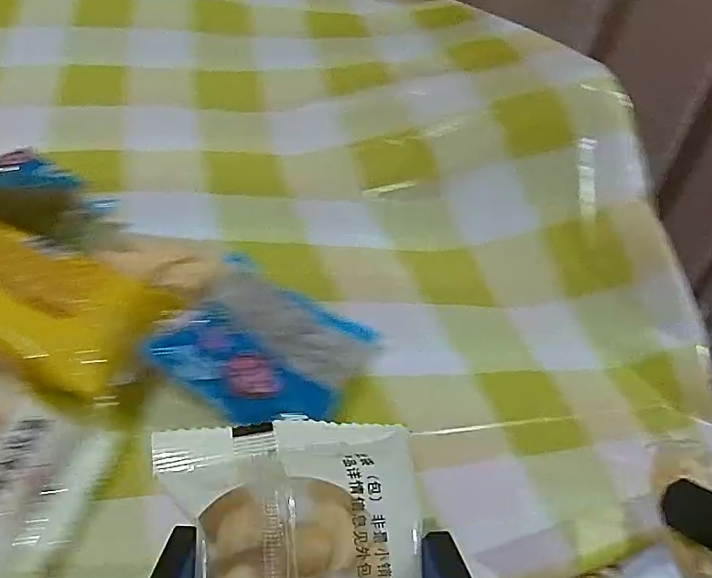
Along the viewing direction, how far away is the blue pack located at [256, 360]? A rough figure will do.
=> 215 mm
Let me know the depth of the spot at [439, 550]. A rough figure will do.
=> 101 mm
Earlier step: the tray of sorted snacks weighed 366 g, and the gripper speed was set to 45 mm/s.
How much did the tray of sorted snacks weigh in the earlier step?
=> The tray of sorted snacks weighed 366 g.
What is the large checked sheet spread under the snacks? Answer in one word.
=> Tablecloth
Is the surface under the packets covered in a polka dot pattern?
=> No, it's checked.
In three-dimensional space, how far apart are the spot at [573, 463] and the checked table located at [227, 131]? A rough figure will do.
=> 333 mm
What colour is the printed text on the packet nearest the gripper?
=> Black
